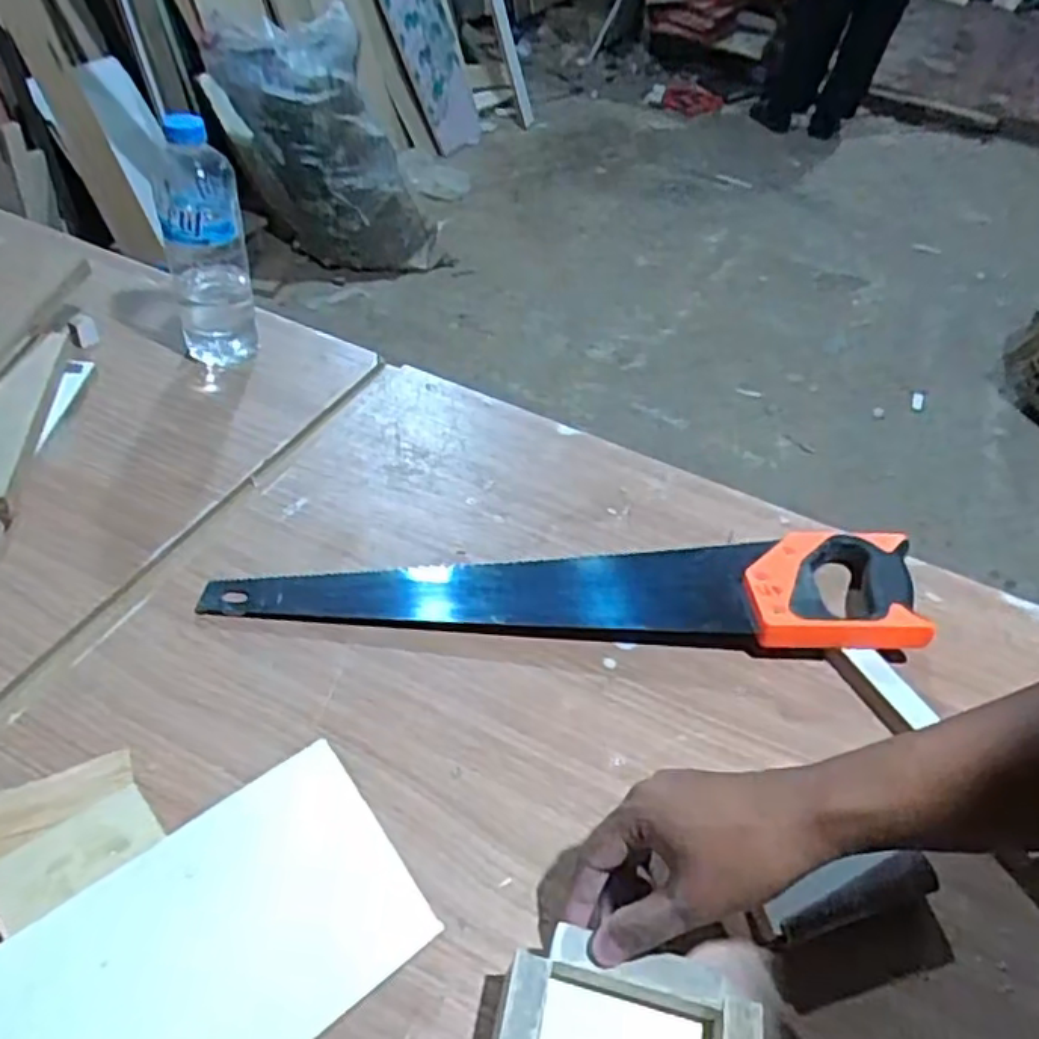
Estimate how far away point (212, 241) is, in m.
0.71
